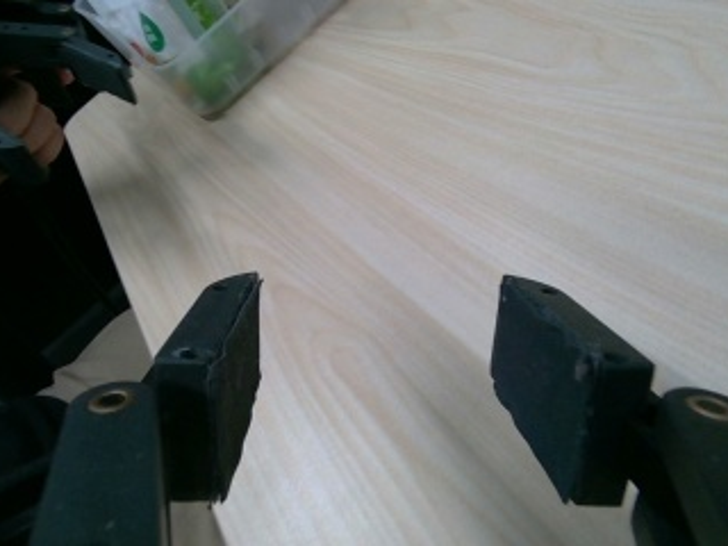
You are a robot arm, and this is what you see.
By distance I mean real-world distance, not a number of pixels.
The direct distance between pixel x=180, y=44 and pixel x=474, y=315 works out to 27 centimetres.
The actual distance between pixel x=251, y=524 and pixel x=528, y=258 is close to 13 centimetres.
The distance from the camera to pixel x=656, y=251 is 16 centimetres.
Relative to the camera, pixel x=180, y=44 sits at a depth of 32 centimetres.
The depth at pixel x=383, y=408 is 17 centimetres.
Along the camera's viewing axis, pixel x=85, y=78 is 25 centimetres out.
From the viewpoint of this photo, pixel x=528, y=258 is 18 centimetres away.
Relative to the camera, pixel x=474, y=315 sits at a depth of 18 centimetres.
